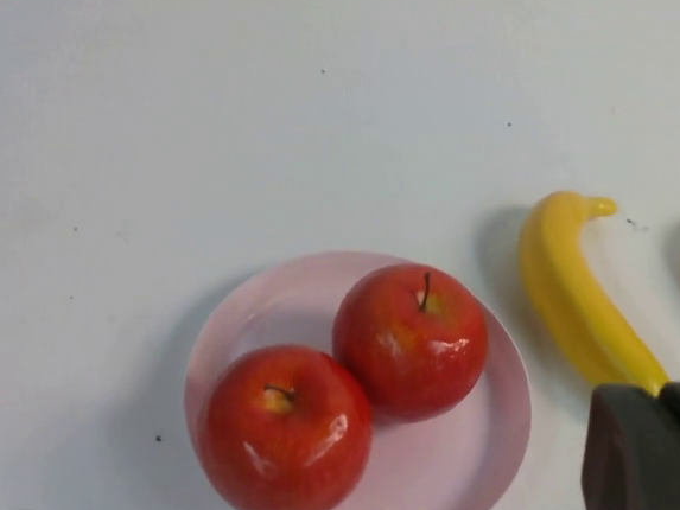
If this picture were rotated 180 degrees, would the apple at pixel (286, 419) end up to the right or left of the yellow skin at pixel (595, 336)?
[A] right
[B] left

[A]

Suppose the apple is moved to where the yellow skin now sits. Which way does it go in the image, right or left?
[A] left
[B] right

[B]

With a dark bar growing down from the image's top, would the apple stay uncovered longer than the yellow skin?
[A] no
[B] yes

[B]

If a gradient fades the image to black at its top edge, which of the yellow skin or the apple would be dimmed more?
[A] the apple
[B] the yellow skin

[B]

